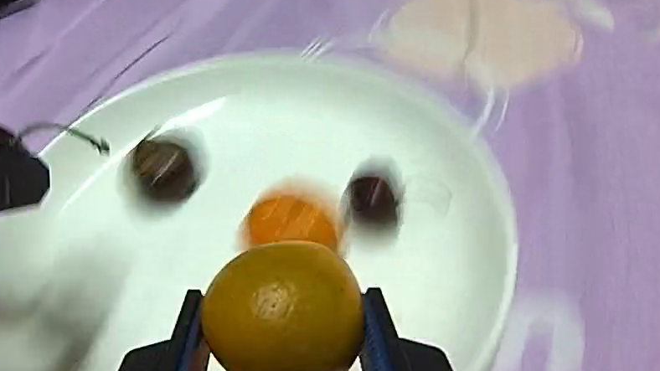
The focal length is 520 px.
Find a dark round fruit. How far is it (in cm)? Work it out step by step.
Pixel: (162, 166)
Edge pixels: (131, 170), (196, 170)
Size in the image = 196 - 131 = 65 px
Real size: about 3.5 cm
Depth = focal length * real size / size in the image = 520 * 3.5 / 65 = 28.0 cm
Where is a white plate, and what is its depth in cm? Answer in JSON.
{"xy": [83, 279], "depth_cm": 24.7}
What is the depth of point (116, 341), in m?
0.220
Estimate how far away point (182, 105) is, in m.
0.313
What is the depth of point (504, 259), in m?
0.193
